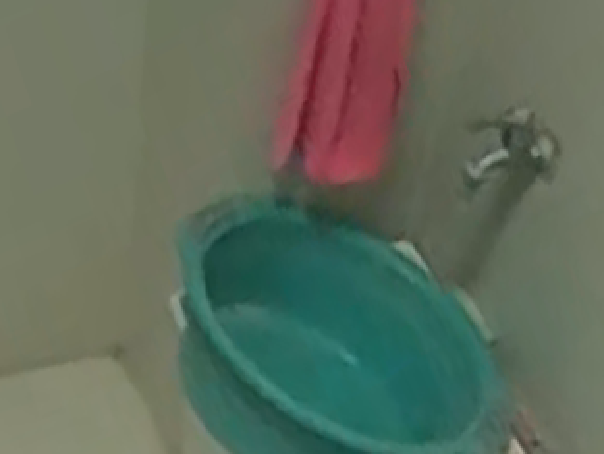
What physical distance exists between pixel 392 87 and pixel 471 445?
0.376 metres

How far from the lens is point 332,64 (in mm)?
1474

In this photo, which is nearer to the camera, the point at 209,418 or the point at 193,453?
the point at 209,418

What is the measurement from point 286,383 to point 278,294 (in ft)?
0.370

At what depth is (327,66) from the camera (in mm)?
1473

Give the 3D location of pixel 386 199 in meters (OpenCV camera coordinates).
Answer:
(0.098, -0.031, 1.711)

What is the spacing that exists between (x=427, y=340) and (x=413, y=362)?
27 millimetres

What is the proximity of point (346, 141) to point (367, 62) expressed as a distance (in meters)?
0.107

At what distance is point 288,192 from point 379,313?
0.539 ft

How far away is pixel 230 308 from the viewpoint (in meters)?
1.628

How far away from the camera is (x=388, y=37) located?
146.9 centimetres

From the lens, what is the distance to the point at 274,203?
1.615 m

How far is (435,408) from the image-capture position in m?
1.531

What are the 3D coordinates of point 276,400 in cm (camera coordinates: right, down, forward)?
(-2.7, 18.4, 155.5)

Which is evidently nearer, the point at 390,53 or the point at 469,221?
the point at 390,53

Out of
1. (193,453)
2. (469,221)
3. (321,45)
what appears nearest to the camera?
(321,45)

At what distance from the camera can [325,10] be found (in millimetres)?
1411

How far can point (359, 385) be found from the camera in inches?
61.23

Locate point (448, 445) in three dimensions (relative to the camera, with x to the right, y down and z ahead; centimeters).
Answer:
(15.0, 22.3, 151.2)

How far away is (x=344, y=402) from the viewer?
5.063 feet

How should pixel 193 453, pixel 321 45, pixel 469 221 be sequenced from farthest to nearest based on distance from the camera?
pixel 193 453 > pixel 469 221 > pixel 321 45

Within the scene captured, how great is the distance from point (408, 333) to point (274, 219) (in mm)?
191

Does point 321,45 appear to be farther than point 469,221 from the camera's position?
No
